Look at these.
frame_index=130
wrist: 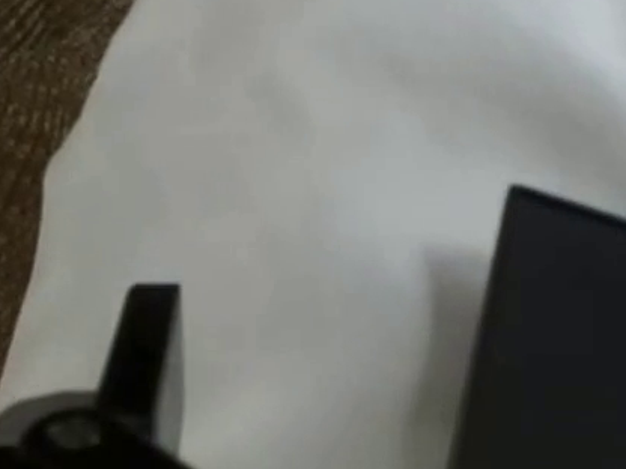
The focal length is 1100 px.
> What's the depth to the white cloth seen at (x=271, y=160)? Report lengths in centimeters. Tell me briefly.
17.9 cm or so.
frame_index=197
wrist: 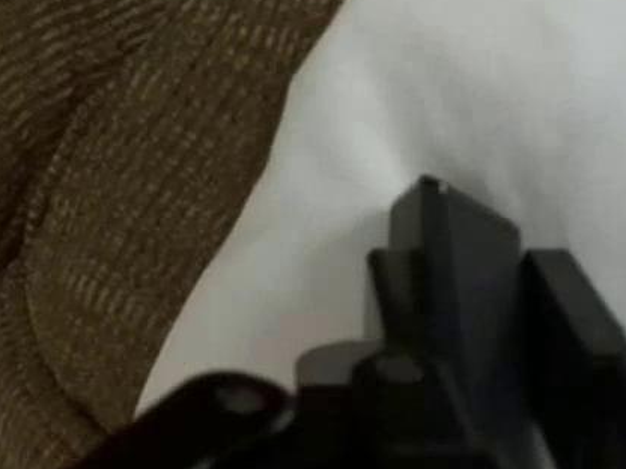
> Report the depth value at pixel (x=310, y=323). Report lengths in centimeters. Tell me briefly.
Roughly 20.4 cm from the viewpoint.
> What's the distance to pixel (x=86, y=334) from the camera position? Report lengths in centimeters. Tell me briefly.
The camera is 23.9 cm from pixel (x=86, y=334).
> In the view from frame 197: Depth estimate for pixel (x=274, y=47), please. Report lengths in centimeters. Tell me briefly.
Roughly 23.9 cm from the viewpoint.
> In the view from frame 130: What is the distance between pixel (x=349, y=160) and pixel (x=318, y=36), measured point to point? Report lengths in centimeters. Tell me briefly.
2.3 cm
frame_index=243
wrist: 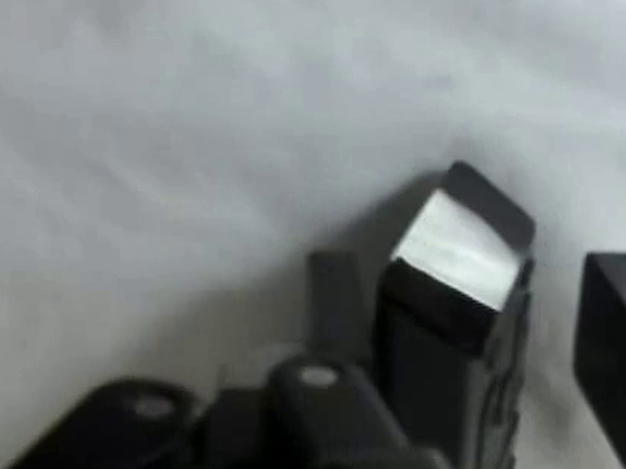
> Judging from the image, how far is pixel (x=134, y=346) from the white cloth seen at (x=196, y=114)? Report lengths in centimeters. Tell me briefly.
Looks like 3.8 cm.
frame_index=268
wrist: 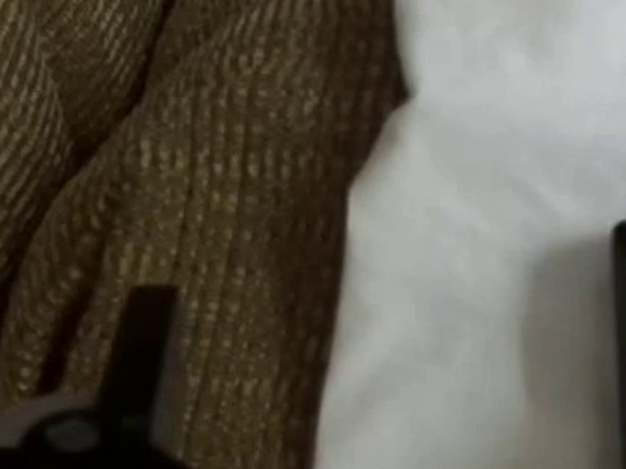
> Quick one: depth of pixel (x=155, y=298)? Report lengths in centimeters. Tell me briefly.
Close to 14.8 cm.
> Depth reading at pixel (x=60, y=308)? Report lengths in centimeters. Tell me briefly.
The depth is 21.1 cm.
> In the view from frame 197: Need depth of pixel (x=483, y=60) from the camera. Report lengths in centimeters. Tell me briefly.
I'd estimate 19.3 cm.
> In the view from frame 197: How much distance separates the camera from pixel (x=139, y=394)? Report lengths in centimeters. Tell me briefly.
About 23.4 cm from the camera.
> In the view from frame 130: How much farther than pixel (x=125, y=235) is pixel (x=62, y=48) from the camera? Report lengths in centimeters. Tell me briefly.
Something like 4.4 cm.
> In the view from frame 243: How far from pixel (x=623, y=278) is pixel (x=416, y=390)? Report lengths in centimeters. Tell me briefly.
The distance is about 3.3 cm.
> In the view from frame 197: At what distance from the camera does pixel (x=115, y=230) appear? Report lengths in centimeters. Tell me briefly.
23.8 cm, roughly.
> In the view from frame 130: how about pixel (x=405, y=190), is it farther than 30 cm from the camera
no
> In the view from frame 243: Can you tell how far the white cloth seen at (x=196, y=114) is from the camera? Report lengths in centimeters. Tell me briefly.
The camera is 17.5 cm from the white cloth seen at (x=196, y=114).
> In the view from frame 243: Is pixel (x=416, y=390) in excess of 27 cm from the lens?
no
